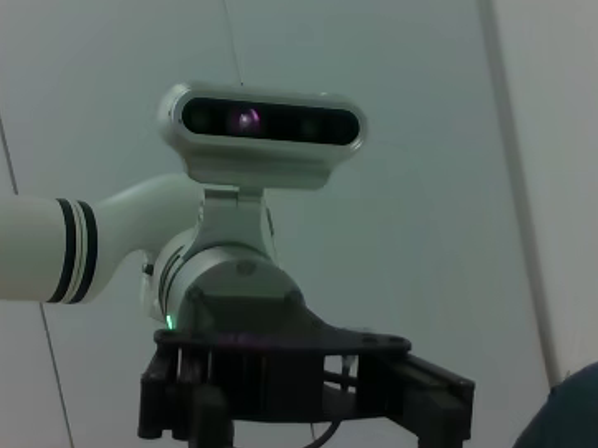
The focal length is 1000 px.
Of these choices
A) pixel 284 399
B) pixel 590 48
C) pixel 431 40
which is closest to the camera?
pixel 284 399

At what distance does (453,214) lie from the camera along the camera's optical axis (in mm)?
1359

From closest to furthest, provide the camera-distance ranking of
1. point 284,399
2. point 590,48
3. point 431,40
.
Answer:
point 284,399 → point 590,48 → point 431,40

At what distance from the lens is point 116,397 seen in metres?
1.43

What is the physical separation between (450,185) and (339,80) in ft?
0.68

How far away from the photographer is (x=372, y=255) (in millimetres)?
1374

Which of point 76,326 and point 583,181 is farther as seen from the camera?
point 76,326

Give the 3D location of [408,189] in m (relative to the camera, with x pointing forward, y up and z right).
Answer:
(1.359, 0.047, 0.149)

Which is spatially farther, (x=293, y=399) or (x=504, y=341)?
(x=504, y=341)

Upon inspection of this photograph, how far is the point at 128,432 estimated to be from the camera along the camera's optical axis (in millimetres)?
1435

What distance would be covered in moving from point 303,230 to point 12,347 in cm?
44.4

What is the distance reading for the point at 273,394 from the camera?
1.578ft

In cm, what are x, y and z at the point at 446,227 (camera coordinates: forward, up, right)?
(136.2, -0.4, 20.1)

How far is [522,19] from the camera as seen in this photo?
1210mm

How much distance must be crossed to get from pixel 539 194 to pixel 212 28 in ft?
1.58

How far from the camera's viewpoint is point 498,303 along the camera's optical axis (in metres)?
1.37

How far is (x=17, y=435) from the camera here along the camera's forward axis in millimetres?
1435

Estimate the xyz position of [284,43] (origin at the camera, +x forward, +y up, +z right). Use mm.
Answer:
(1344, 243, -19)

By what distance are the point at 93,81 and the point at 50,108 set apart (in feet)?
0.23

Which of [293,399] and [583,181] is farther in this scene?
[583,181]

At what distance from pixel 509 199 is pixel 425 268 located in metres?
0.15

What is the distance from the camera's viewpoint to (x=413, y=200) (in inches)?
53.57

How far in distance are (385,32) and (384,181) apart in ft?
0.66
